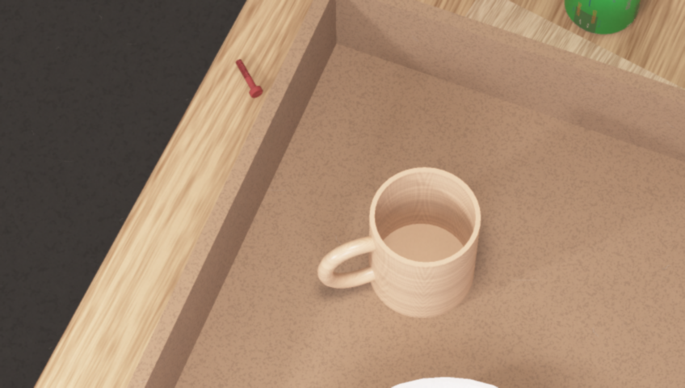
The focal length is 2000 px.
The depth of the mug at [418, 233] is 4.4ft.
The real-world distance between the mug at [418, 233] and the bolt at [249, 80] is approximately 0.5ft.
The picture puts the bolt at [249, 80] at a depth of 4.5ft.
